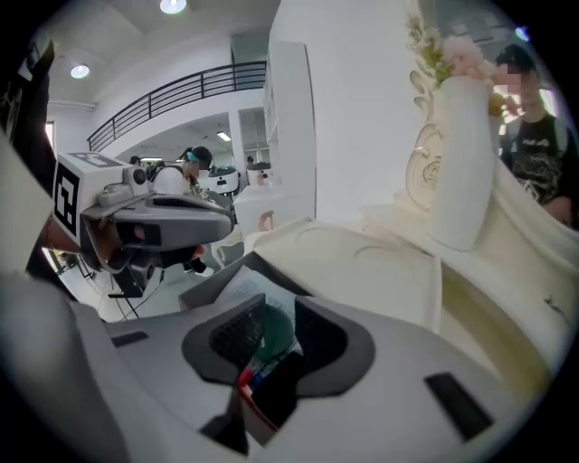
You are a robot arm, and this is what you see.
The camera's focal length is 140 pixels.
Estimate depth: the spot at pixel (271, 208). Approximately 95.8 centimetres.
Estimate the camera's range to the box at (276, 274). Approximately 18.4 centimetres.
How far off is the spot at pixel (353, 161) from whoever took this picture? Approximately 47.9 centimetres.
what's the gap in depth from the spot at pixel (351, 179) to the spot at pixel (308, 165) Approximately 34.9 centimetres.
Identify whichever of the spot at pixel (223, 188) and the spot at pixel (345, 229) lies farther from the camera. The spot at pixel (223, 188).
